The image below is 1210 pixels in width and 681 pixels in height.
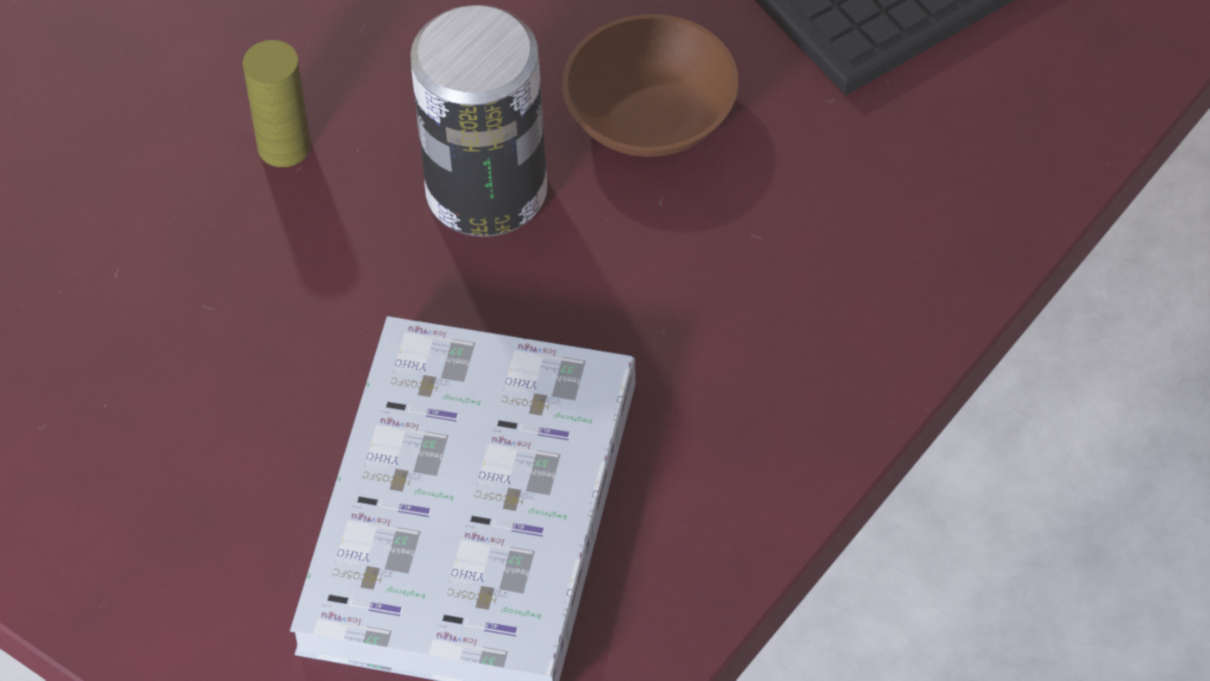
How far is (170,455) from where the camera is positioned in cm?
185.5

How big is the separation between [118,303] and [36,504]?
130 millimetres

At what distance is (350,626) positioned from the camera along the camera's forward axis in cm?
176.5

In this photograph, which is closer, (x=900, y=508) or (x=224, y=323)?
(x=224, y=323)

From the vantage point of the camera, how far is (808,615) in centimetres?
265.5

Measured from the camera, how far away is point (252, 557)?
1.82m

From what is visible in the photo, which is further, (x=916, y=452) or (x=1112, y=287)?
(x=1112, y=287)

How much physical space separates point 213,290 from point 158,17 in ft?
0.64

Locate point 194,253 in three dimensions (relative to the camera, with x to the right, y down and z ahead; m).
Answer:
(-0.221, -0.047, 1.929)

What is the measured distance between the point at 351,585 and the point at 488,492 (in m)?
0.09

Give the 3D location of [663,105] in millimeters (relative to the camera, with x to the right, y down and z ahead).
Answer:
(32, -130, 1974)

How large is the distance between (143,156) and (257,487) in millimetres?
230

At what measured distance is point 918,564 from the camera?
267.8cm

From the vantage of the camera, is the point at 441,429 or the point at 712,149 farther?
the point at 712,149

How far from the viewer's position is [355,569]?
1.78 metres

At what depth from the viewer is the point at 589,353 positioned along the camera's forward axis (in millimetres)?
1855

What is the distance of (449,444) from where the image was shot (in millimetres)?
1825
